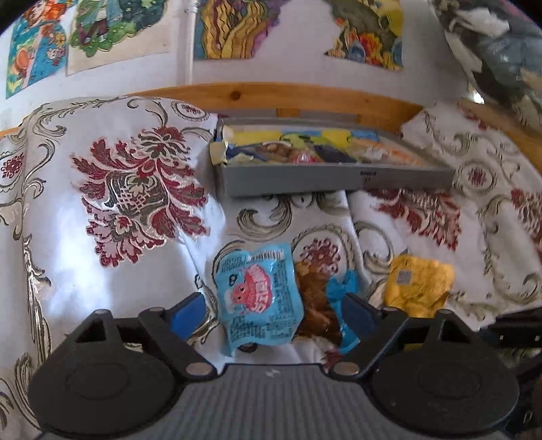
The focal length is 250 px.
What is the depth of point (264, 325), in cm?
16.0
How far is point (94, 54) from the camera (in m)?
0.333
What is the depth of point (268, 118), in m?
0.448
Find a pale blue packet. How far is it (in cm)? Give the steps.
Position in the image: (260, 304)
Opposite edges: (218, 304), (298, 291)
Size in pixels = sqrt((298 - 218)^2 + (304 - 291)^2) = 81 px
Physical size: about 6.0 cm
Distance from the camera = focal length * physical size / size in pixels = 250 * 6.0 / 81 = 18.5 cm
